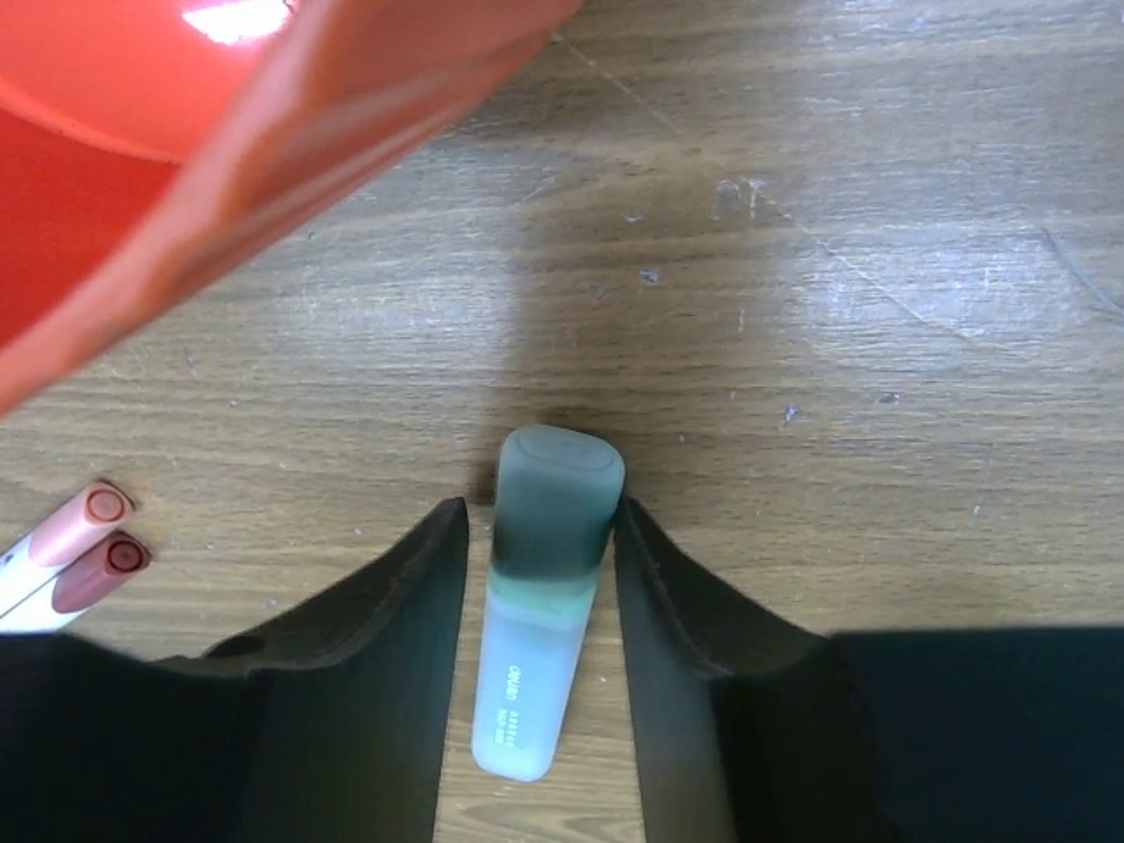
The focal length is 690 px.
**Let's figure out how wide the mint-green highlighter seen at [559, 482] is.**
I'd put it at 0.9 inches.

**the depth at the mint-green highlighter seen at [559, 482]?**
The mint-green highlighter seen at [559, 482] sits about 5.2 inches away.

